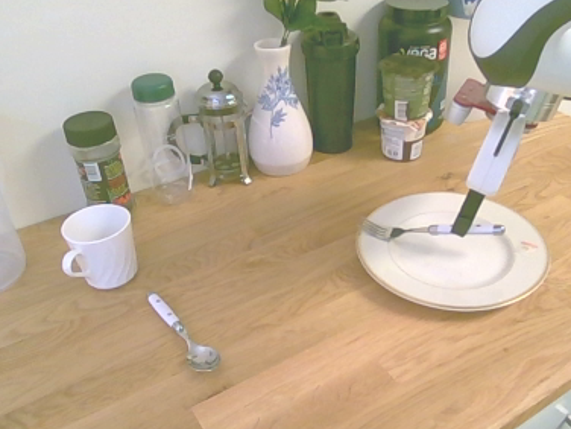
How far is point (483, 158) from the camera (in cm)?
63.4
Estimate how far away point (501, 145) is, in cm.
61.9
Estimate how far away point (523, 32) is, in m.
0.495
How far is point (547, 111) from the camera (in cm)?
65.6
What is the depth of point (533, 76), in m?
0.529
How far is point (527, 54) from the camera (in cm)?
50.5
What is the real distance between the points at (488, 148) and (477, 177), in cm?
3.3
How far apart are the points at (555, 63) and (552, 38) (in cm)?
3.1
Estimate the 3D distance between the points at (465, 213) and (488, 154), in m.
0.141
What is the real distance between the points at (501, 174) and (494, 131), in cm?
4.6
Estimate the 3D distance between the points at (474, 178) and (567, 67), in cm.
15.7
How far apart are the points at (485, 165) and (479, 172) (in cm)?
1.0
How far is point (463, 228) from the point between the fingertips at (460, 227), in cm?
1.1
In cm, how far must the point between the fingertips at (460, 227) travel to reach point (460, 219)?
2.0
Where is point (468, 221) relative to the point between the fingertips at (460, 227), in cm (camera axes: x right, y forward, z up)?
0.5, -2.1, 0.7
